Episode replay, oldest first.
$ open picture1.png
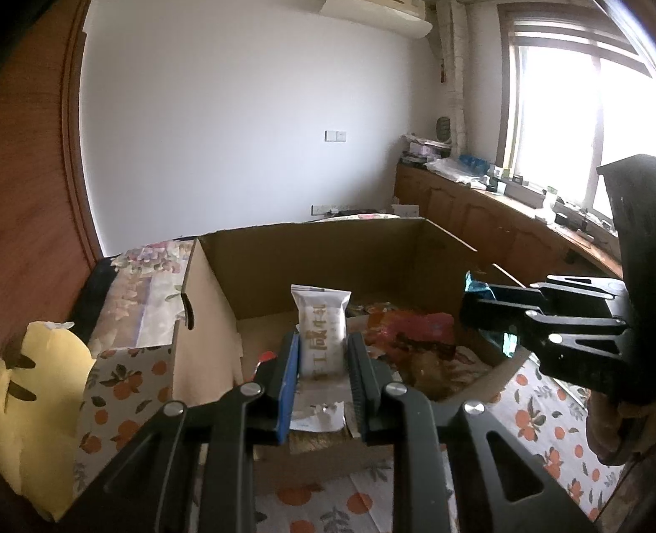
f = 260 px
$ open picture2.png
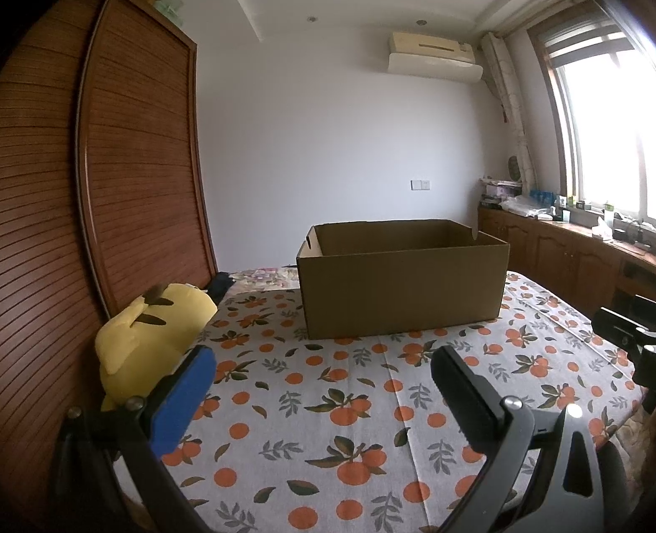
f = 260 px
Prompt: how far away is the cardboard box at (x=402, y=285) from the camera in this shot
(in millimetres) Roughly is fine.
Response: 322 millimeters

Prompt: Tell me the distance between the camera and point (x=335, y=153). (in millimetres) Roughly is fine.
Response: 1951 millimeters

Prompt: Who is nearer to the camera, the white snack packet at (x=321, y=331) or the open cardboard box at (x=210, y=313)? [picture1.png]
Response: the white snack packet

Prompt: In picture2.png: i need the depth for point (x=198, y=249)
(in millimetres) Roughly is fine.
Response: 1085 millimeters

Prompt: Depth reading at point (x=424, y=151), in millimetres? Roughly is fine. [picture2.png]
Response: 1925 millimeters

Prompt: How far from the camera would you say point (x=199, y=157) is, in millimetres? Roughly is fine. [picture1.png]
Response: 1499 millimeters

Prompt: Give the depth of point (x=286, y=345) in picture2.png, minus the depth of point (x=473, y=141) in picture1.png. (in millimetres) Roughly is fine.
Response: -1279 millimeters

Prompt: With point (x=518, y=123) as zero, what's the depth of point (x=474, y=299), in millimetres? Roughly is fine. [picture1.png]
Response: -1143 millimeters

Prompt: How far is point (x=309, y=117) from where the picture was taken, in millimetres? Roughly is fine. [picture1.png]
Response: 1633 millimeters

